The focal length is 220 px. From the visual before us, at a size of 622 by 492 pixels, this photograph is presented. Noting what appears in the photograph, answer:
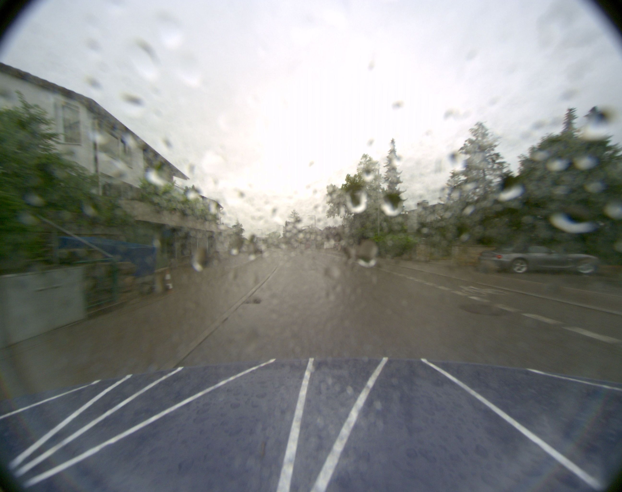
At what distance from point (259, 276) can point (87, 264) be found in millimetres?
7166

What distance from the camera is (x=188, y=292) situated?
777 centimetres

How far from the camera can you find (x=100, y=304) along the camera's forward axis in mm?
5030

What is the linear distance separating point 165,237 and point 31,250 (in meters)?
9.86

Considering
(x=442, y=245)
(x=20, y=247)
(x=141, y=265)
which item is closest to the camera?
(x=20, y=247)

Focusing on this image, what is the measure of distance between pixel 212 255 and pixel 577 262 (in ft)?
85.6

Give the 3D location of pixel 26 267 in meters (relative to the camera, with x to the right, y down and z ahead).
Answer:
(-4.94, 0.33, 3.77)

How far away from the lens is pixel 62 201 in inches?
292

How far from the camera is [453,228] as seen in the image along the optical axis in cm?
1956

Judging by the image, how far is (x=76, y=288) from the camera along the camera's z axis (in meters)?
4.23

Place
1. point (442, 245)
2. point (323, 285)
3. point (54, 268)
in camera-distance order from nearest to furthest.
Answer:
1. point (54, 268)
2. point (323, 285)
3. point (442, 245)

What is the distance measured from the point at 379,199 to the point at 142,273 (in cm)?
1814

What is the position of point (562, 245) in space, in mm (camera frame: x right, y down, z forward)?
(12233, -157, 10679)

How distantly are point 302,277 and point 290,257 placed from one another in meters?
16.4

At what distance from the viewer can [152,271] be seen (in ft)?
23.9

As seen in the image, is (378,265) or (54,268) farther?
(378,265)

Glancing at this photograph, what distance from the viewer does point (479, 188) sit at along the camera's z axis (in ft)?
38.5

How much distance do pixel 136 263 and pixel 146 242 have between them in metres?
5.40

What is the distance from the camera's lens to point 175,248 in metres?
17.8

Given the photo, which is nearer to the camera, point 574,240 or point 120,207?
point 120,207

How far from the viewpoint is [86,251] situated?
6066 millimetres

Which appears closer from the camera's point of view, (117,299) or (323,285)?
(117,299)

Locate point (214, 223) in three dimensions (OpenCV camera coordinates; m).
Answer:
(-9.55, -2.43, 21.26)
